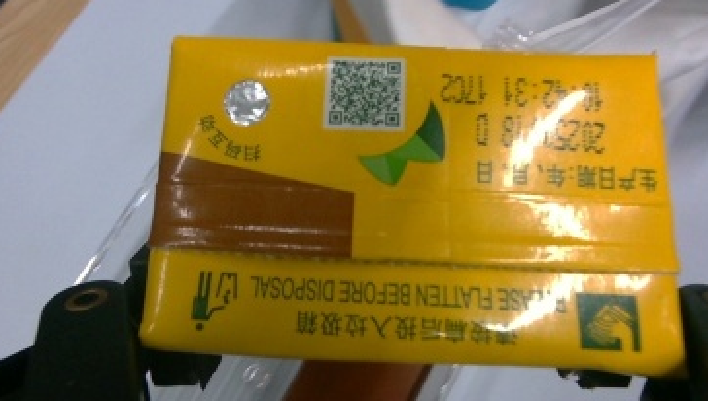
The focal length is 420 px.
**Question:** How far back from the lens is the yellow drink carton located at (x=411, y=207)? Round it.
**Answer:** 7 centimeters

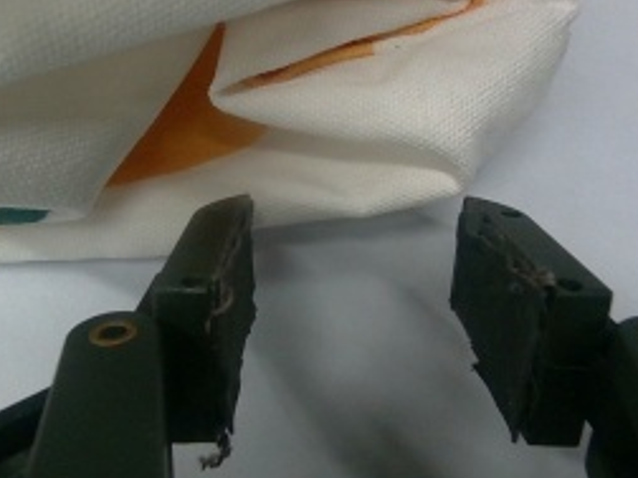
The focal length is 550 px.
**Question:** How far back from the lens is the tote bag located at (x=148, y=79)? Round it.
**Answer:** 9 centimeters

